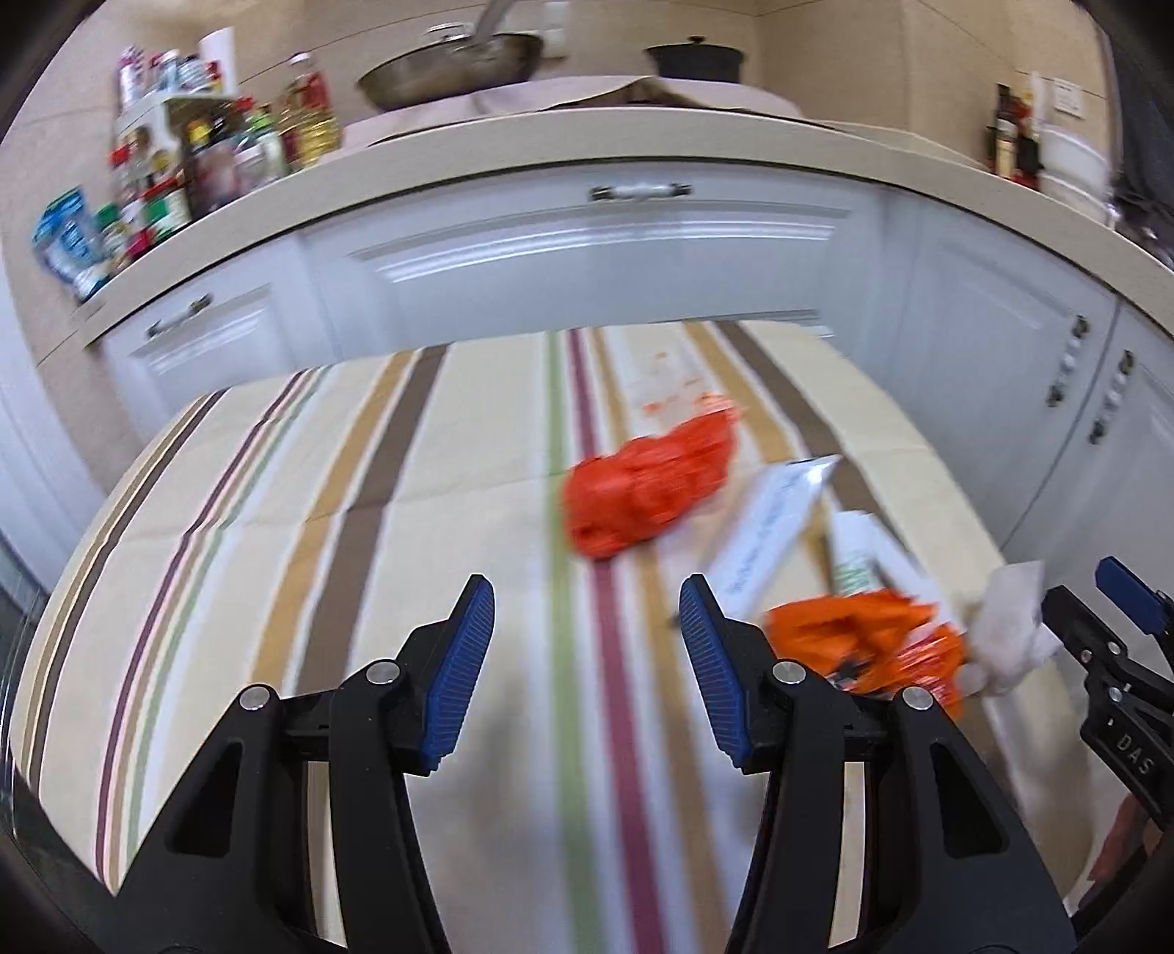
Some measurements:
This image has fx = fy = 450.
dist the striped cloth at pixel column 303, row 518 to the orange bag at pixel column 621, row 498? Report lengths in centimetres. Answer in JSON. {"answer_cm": 21}
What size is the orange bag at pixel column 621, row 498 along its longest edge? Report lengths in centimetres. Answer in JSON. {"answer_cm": 9}
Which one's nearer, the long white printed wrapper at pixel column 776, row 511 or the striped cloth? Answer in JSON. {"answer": "long white printed wrapper"}
